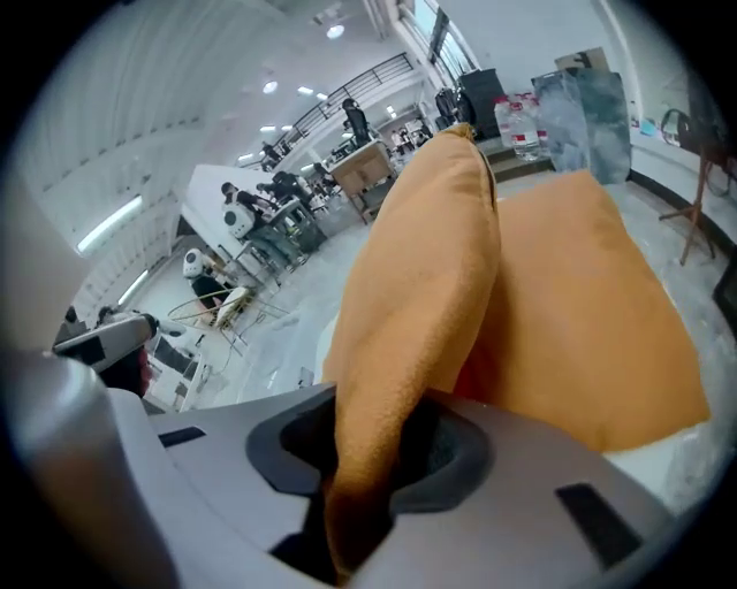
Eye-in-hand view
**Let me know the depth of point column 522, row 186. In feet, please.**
3.2 feet.

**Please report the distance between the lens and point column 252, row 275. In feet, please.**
10.5 feet.

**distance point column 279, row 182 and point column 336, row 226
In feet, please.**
5.3 feet.

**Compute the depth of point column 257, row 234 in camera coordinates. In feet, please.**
6.8 feet.

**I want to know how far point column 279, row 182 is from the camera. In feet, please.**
8.9 feet.

